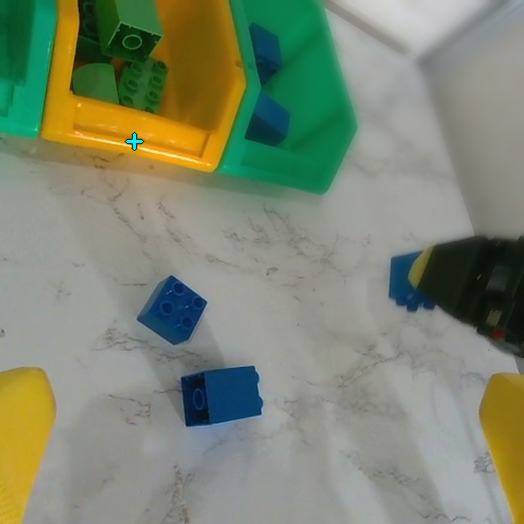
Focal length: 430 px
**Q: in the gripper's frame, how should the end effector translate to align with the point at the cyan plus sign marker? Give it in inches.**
3.4 inches to the left, then 0.2 inches up

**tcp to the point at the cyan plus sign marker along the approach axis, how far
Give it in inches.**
8.1 inches

